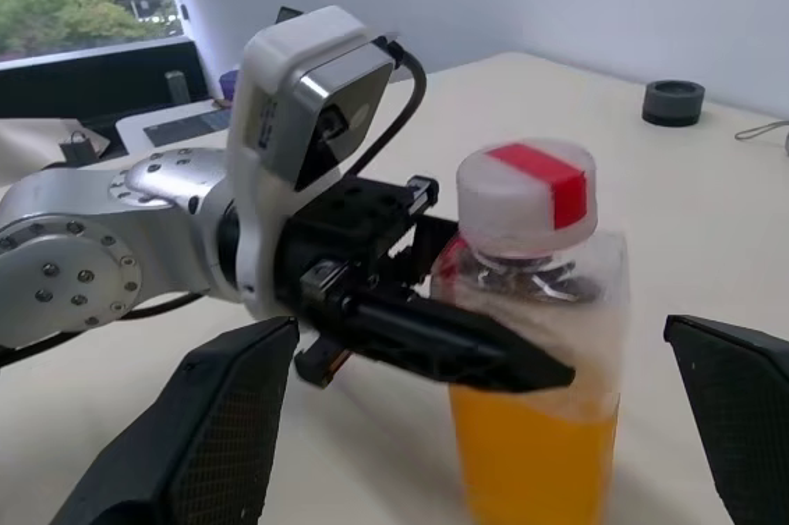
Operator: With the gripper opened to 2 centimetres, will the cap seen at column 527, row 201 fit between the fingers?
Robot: No
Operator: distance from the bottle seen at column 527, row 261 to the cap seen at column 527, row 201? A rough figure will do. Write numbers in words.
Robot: Two centimetres
